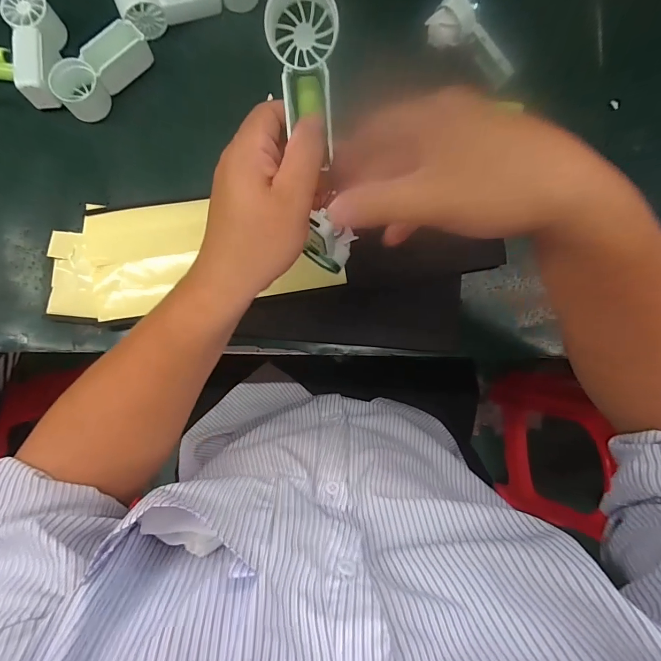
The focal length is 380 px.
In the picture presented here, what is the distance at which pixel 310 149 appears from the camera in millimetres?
226

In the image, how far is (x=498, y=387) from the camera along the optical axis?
3.540ft

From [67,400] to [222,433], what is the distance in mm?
222

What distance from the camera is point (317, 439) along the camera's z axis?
0.346m

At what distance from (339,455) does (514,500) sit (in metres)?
0.897

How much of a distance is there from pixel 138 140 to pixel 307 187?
266 mm

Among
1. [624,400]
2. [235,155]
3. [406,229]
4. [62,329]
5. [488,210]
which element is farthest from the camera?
[62,329]

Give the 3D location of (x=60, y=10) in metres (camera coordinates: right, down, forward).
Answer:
(-0.259, -0.307, 0.358)

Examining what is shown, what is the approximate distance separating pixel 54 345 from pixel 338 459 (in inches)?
10.82

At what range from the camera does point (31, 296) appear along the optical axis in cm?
34.2

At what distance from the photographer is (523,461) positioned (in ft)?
3.219

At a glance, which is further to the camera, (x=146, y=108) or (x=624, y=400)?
(x=146, y=108)

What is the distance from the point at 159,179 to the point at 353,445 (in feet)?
1.109

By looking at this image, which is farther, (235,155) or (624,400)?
(624,400)

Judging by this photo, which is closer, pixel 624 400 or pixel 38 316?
pixel 624 400

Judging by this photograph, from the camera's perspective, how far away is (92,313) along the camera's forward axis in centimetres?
33.4

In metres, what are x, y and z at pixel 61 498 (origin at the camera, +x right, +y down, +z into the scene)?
(-0.168, 0.105, 0.233)

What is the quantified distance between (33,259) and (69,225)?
0.045 metres

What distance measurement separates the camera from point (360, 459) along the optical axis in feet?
1.087

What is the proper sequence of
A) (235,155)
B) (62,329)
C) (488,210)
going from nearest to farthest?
(488,210), (235,155), (62,329)

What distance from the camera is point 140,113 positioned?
38.0 cm

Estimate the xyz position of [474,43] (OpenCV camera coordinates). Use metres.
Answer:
(0.135, -0.269, 0.366)

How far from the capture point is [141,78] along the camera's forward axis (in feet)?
1.215
